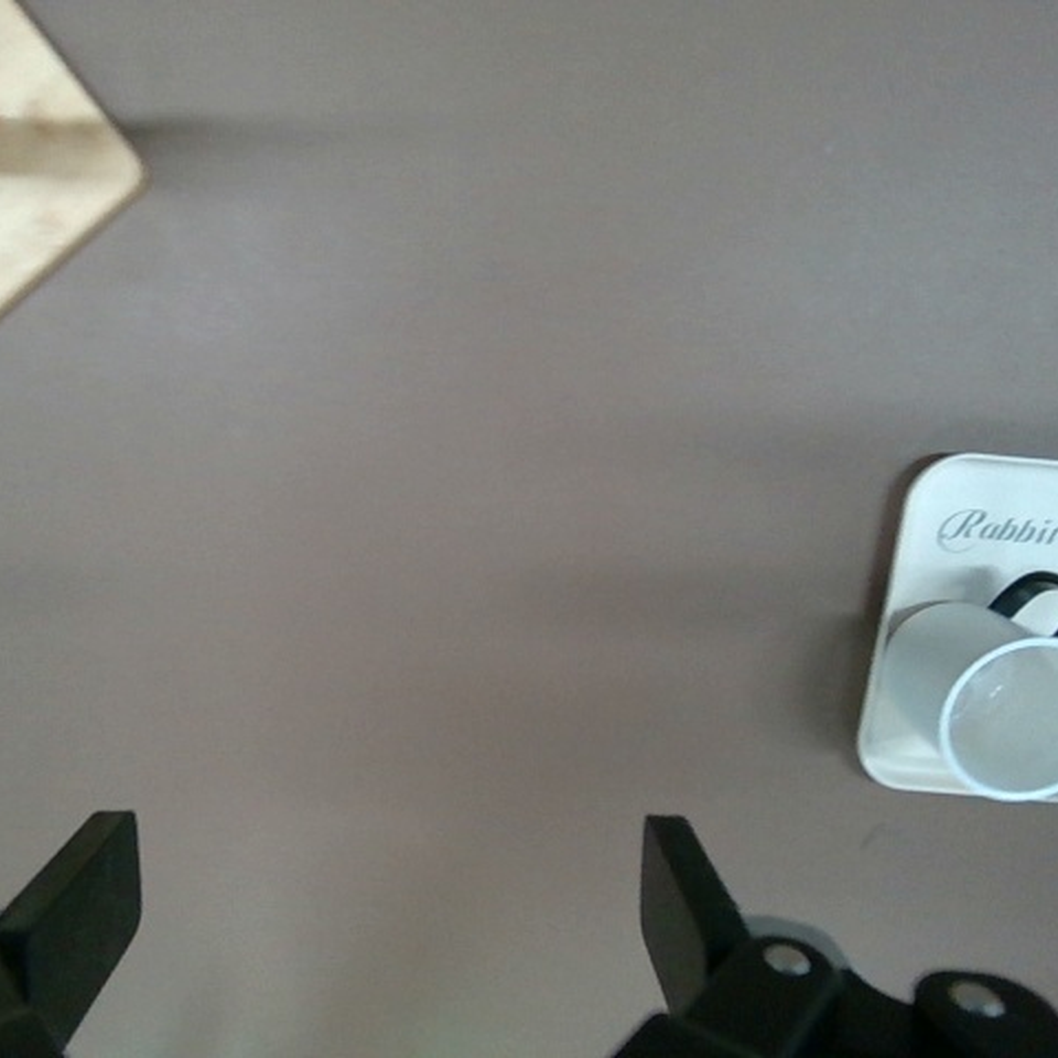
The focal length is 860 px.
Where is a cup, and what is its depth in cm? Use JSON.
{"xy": [1017, 706], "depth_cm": 52.8}
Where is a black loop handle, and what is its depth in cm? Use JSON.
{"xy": [1032, 585], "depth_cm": 50.3}
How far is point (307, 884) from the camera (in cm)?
59.1
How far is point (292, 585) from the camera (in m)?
0.547
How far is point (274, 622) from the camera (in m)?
0.552
